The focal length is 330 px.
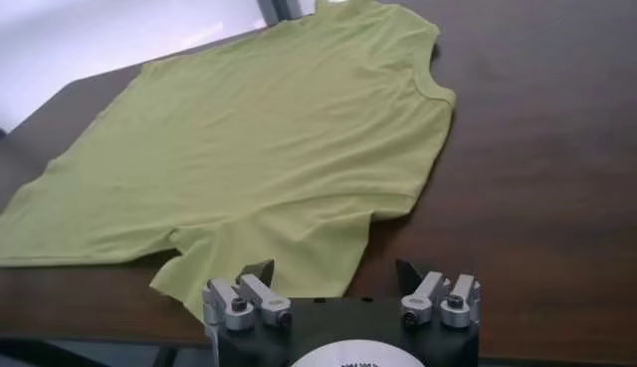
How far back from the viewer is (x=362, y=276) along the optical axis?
234mm

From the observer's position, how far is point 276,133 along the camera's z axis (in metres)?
0.38

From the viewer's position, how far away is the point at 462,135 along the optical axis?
0.30 meters

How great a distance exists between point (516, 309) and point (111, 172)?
463 millimetres

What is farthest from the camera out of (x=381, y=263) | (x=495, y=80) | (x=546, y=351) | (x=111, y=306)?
(x=495, y=80)

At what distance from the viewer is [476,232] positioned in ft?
0.76

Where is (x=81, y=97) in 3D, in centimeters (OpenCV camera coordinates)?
(-50.2, -19.2, 68.0)

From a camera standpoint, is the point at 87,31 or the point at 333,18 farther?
the point at 87,31

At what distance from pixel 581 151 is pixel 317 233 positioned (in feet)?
0.70

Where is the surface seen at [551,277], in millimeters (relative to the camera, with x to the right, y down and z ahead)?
(141, 54, 198)

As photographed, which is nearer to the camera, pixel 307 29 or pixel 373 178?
pixel 373 178

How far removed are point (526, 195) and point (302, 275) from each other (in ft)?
0.59

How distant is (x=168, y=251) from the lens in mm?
307

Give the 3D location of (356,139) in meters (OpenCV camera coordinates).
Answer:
(0.036, -0.050, 0.327)

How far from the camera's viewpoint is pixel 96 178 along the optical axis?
427 millimetres

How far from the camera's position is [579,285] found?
0.626 feet

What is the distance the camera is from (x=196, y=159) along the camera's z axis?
39.0 cm

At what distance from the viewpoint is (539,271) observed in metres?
0.20

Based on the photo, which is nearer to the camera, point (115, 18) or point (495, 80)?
point (495, 80)

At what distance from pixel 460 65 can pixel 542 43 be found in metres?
0.09

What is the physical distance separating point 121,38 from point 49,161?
0.54 meters

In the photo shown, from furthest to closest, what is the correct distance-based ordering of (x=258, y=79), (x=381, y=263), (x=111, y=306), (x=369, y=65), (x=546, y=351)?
(x=258, y=79)
(x=369, y=65)
(x=111, y=306)
(x=381, y=263)
(x=546, y=351)

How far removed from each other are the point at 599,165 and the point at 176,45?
95.5 centimetres
